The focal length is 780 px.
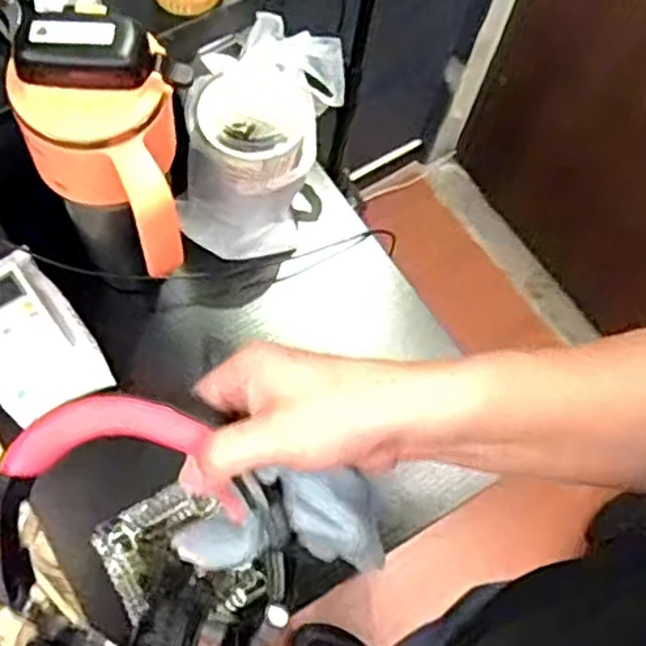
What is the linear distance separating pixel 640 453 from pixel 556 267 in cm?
139.6

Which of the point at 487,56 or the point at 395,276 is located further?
the point at 487,56

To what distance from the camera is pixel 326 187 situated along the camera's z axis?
2.471ft

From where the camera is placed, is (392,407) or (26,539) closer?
(392,407)

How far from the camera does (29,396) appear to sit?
592 mm

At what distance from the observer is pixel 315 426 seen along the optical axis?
1.205ft

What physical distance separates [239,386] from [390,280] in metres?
0.36

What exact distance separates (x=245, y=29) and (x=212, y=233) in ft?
0.57

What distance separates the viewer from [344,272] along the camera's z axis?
72.2cm

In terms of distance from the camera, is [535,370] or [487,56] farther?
[487,56]

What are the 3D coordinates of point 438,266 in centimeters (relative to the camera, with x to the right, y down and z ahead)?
(27.6, -13.7, 191.2)

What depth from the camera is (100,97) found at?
475 millimetres

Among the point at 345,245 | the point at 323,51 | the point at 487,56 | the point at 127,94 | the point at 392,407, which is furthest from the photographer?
the point at 487,56

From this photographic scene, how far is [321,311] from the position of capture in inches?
28.25

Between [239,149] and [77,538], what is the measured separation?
0.33 m

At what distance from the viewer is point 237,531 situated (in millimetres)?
412

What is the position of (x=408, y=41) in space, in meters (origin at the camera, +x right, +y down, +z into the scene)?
(0.157, -0.521, 1.462)

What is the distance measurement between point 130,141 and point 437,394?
0.24 metres

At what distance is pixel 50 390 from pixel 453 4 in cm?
110.8

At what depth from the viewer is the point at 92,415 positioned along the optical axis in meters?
0.40

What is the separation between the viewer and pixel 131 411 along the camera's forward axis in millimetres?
391

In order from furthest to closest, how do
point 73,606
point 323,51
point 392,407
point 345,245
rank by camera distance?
point 345,245, point 323,51, point 73,606, point 392,407

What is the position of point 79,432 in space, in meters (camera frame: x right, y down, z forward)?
(-0.128, 0.057, 0.402)
